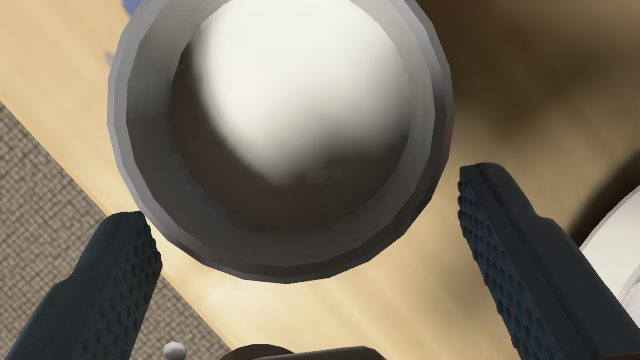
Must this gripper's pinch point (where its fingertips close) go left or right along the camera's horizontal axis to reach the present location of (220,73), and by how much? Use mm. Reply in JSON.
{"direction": "left", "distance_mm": 22}

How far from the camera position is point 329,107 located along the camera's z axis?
0.135 meters

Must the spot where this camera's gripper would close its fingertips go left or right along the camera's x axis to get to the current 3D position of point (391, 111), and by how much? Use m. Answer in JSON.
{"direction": "right", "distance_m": 0.023}

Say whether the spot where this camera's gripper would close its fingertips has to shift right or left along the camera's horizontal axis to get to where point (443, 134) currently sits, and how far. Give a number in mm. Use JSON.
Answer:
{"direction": "right", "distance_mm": 29}

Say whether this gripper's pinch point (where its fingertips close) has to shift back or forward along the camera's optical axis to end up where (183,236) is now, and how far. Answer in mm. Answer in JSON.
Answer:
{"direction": "back", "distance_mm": 18}

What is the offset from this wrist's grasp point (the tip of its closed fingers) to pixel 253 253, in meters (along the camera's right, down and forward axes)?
(-0.011, 0.008, -0.010)

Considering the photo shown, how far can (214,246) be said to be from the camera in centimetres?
11.3

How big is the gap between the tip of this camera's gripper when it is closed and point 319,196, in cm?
1.3

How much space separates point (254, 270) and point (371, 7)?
0.066m

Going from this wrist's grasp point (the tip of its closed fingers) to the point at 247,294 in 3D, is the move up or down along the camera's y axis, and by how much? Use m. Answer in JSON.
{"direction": "down", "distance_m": 0.035}

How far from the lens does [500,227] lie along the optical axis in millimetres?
99

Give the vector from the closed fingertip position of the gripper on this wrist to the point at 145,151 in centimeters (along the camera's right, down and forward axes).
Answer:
(-3.5, -1.6, -1.3)

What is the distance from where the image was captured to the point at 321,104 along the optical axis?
0.135m

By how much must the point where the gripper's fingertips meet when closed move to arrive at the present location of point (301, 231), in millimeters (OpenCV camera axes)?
(-1, 4, 10)

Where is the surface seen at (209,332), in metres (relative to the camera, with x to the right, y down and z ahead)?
(-0.239, 0.330, 1.107)

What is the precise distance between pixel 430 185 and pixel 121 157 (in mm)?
64

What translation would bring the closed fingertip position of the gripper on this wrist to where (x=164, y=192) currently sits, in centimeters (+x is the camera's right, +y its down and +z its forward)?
(-3.1, -0.6, -1.2)

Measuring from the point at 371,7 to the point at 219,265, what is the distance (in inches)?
2.68

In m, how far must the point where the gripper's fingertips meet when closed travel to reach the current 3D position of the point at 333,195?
0.015

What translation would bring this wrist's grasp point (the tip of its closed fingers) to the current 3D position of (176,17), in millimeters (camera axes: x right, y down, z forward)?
(-28, -45, -15)
